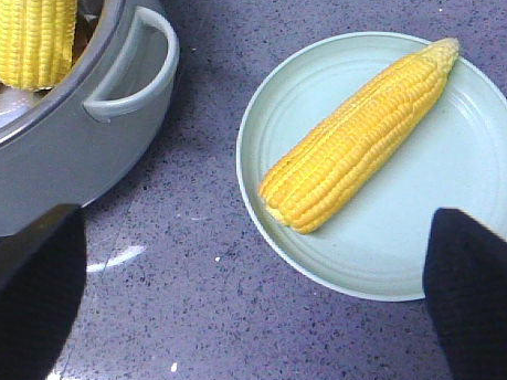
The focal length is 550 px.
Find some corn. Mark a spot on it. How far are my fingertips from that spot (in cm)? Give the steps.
Where the fingertips would meet: pixel (261, 248), depth ≈ 12.0 cm
Corn: pixel (313, 181), depth ≈ 35.1 cm
Ahead = object depth - fingertip depth = 35.1 - 12.0 = 23.1 cm
Right of the fingertips ≈ 3.3 cm
Down from the fingertips ≈ 1.5 cm
Distance = √(ahead² + right² + down²) = √(23.1² + 3.3² + 1.5²) = 23.4 cm
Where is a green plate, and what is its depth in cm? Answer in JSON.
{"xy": [463, 160], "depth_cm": 38.8}
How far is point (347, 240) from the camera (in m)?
0.374
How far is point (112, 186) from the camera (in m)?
0.383
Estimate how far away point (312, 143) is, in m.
0.365
